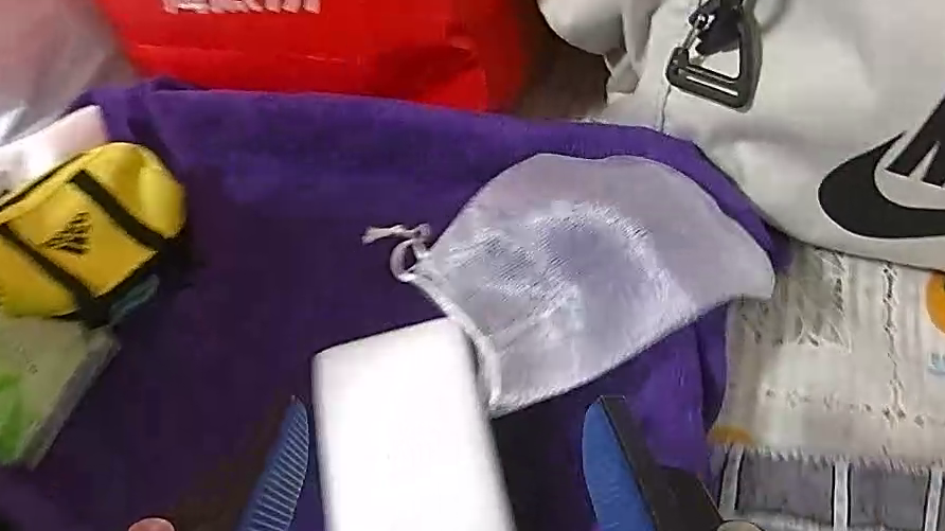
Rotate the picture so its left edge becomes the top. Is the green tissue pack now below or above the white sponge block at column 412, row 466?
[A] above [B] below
A

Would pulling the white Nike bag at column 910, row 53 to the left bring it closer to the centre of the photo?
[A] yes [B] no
A

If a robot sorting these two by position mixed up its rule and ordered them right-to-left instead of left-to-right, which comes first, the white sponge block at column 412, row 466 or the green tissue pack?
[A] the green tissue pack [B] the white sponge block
B

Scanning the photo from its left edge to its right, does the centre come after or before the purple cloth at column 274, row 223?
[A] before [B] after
B

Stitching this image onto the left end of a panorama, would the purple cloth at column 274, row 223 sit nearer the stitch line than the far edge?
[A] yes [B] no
B

